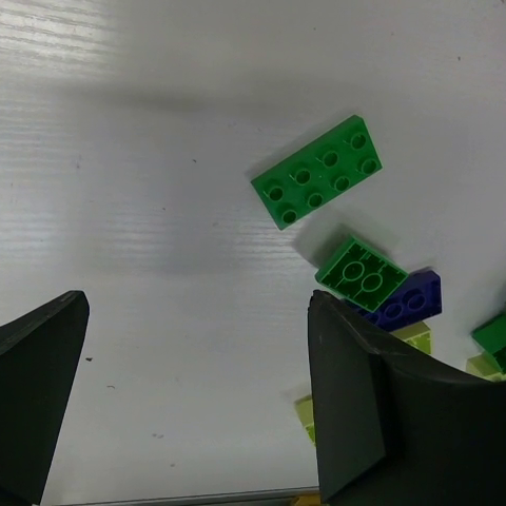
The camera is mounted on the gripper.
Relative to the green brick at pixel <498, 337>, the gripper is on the left.
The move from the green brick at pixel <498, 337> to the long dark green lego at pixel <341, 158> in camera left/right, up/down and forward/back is 14cm left, 11cm up and 8cm back.
